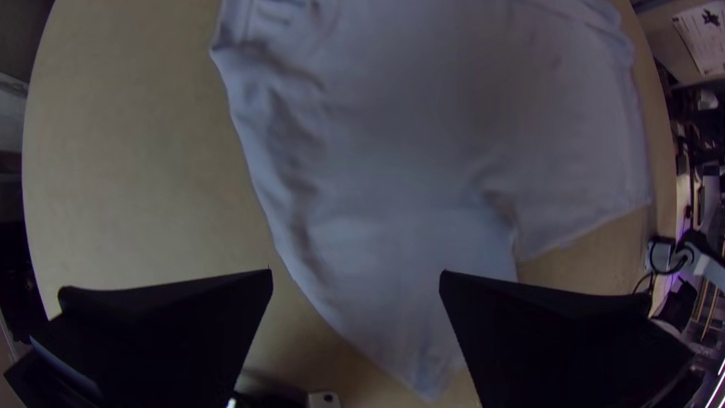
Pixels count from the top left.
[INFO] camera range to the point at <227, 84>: 184 mm.
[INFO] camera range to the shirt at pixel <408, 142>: 214 mm.
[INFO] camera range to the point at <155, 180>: 173 mm.
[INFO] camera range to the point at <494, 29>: 234 mm.
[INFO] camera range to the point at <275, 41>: 189 mm.
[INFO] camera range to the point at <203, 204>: 183 mm.
